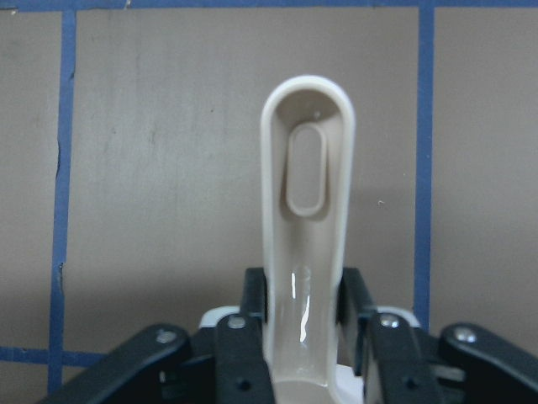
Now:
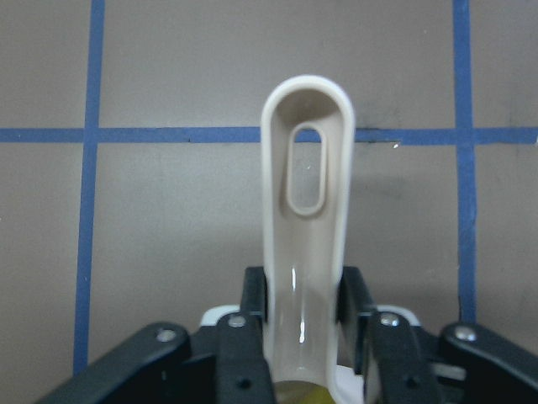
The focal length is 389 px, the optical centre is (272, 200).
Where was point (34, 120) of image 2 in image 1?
out of view
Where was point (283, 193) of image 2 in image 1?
moved
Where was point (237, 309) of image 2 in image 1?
on the gripper
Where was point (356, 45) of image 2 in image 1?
out of view
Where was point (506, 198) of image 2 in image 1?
[99, 57]
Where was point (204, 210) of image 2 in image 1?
out of view
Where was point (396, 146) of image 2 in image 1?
[16, 15]
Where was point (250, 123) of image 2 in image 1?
out of view
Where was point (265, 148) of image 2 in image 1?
moved
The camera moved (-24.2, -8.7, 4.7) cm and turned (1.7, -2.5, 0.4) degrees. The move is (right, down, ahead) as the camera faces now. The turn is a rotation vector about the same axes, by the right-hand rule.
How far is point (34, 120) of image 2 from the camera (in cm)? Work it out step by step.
Same point in image 1: out of view, so can't triangulate
Depth by eye ~ 26.6 cm
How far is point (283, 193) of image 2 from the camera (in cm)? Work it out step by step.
Same point in image 1: it moved, so can't triangulate
Depth by eye ~ 15.9 cm
